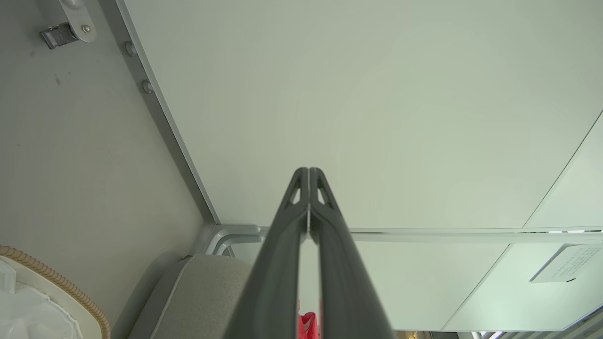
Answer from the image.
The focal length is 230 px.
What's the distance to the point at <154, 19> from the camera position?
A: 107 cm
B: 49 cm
B
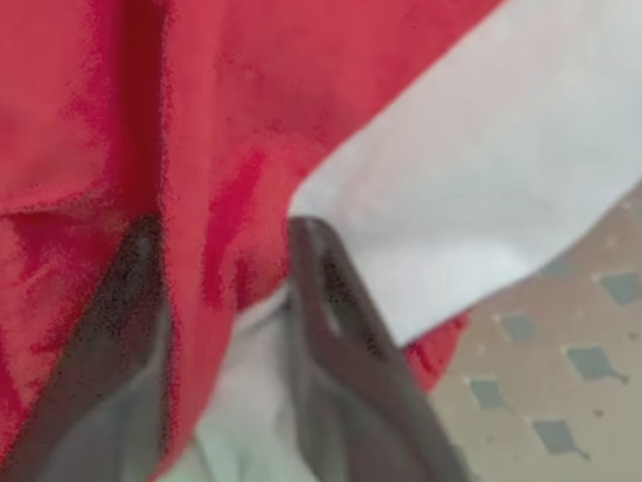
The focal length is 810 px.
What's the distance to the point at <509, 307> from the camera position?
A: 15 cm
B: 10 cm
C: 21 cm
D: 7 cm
A
